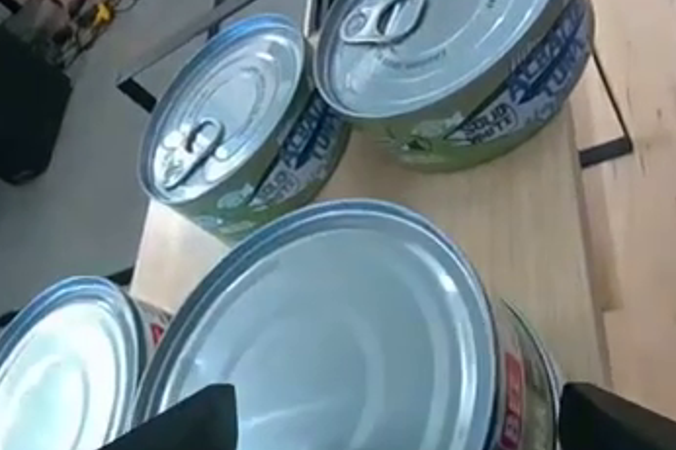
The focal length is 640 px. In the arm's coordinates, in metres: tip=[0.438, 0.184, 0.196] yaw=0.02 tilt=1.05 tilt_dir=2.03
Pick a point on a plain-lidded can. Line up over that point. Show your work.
Plain-lidded can: at (327, 388)
Where the gripper would land: (406, 415)
Gap right in the image: about -0.013 m
Gap up in the image: about 0.006 m
Image right, in the arm's axes = (cos(yaw), sin(yaw)) = (cos(0.02), sin(0.02)) = (1.000, 0.020)
Image up, in the arm's axes = (-sin(yaw), cos(yaw)) = (-0.020, 1.000)
Move = gap right * image right + gap up * image up = -0.013 * (1.000, 0.020) + 0.006 * (-0.020, 1.000) = (-0.013, 0.006) m
New position = tip + move = (0.438, 0.184) + (-0.013, 0.006) = (0.425, 0.190) m
Distance to move = sqrt((-0.013)^2 + 0.006^2) = 0.014 m
Already lined up (within 0.02 m)? 0.014 < 0.02, so yes
